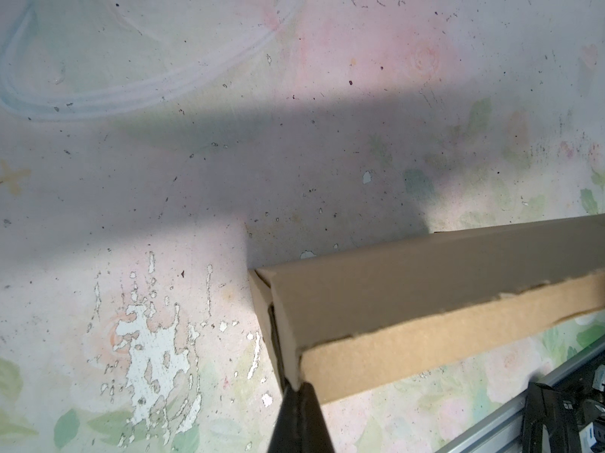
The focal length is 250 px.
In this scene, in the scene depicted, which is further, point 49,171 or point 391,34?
point 391,34

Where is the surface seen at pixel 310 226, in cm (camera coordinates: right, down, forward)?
(0.7, 0.1, 24.7)

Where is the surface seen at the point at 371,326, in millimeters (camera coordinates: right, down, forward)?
(26, 36, 94)

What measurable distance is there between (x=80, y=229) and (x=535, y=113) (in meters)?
0.513

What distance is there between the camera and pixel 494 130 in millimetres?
324

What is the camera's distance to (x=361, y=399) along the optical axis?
255 millimetres

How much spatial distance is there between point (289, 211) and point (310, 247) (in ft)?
0.125

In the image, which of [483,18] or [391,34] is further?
[483,18]

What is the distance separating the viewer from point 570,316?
0.402 feet

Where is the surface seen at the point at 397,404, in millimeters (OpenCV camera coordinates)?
(104, 184, 268)

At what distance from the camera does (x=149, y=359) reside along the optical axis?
201 mm

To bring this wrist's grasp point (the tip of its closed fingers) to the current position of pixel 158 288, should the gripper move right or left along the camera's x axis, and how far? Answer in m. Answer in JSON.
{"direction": "left", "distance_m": 0.117}

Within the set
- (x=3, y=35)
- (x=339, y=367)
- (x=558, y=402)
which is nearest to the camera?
(x=339, y=367)

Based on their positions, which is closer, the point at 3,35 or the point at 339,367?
the point at 339,367

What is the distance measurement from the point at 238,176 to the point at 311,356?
17.6 centimetres

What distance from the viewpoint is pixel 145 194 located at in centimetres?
20.6

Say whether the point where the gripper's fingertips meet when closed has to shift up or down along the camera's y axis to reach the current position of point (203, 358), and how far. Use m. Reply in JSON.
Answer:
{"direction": "down", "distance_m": 0.049}

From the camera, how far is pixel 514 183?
33.2 centimetres

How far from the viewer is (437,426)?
0.930 feet

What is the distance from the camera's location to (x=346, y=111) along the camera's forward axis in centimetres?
26.4

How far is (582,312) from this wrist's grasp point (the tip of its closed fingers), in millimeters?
145

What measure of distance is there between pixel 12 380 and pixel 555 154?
611mm

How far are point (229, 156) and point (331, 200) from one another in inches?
4.02

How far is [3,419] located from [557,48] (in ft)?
2.234

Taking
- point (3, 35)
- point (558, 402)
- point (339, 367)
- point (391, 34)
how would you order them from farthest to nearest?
point (558, 402), point (391, 34), point (3, 35), point (339, 367)

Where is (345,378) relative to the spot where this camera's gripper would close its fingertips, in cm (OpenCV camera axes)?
(1.9, -0.5, 0.1)

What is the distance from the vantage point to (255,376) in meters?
0.224
